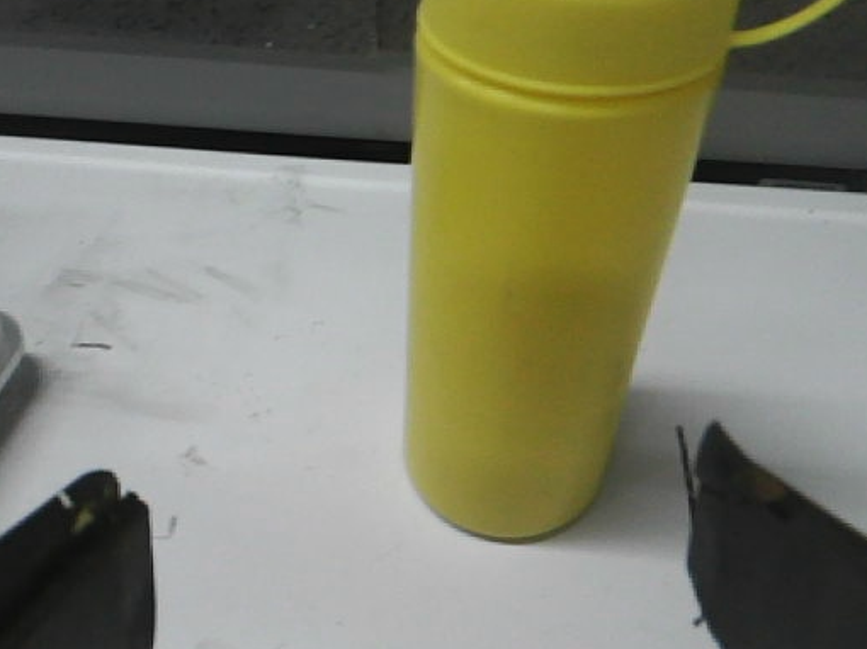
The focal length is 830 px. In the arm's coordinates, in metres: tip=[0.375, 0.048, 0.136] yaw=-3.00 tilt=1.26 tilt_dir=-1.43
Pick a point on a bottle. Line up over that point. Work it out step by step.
Bottle: at (575, 24)
Going straight down, the gripper lands: below the image
Offset right in the image ≈ 0.027 m
Offset up in the image ≈ 0.062 m
Image right, in the arm's axes = (cos(yaw), sin(yaw)) = (cos(-3.00), sin(-3.00)) = (-0.990, -0.141)
Image up, in the arm's axes = (-sin(yaw), cos(yaw)) = (0.141, -0.990)
Move = offset right × image right + offset up × image up = 0.027 × (-0.990, -0.141) + 0.062 × (0.141, -0.990) = (-0.018, -0.065) m
New position = tip + move = (0.375, 0.048) + (-0.018, -0.065) = (0.357, -0.017) m
Length of the move = √((-0.018)² + (-0.065)²) = 0.067 m
Lined up to begin with (within 0.02 m)? 0.067 ≥ 0.02, so no
